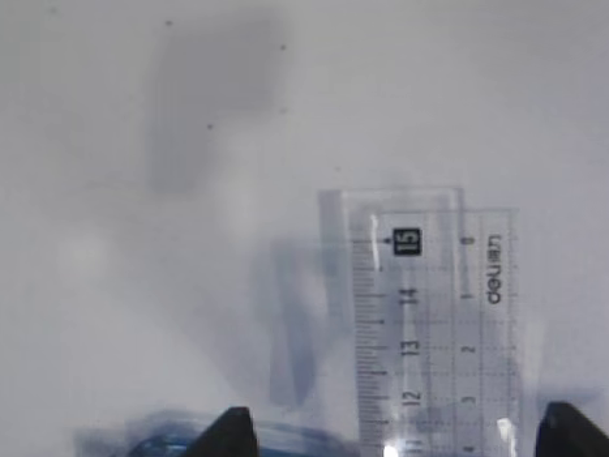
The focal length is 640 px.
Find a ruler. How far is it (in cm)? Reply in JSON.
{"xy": [434, 273], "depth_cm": 11.7}
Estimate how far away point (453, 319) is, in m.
0.119
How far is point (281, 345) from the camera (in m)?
0.135
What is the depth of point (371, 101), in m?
0.125
